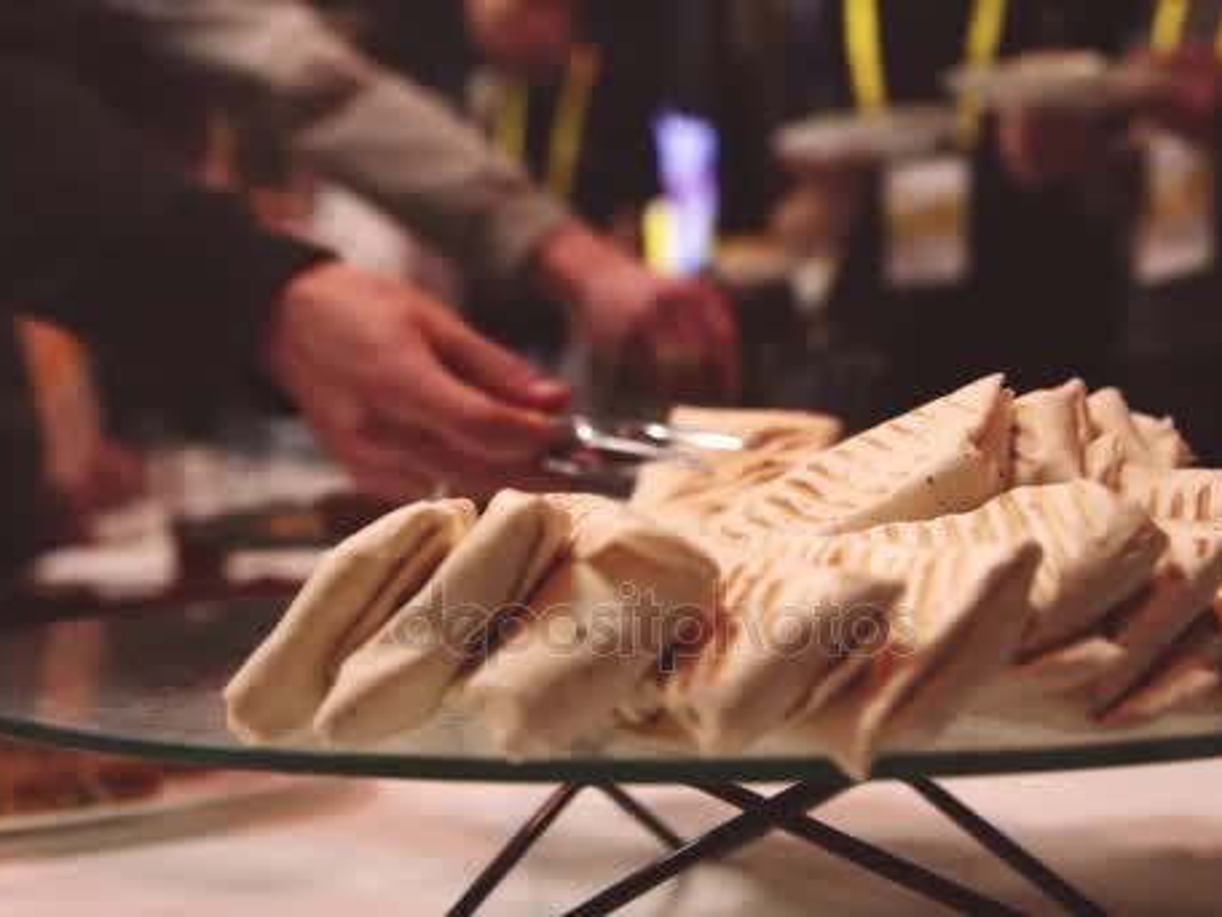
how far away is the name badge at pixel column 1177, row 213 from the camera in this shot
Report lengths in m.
2.305 metres
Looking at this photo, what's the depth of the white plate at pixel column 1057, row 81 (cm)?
236.6 centimetres
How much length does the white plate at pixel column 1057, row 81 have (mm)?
181 millimetres
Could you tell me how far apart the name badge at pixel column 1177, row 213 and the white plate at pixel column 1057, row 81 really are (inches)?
6.2 inches
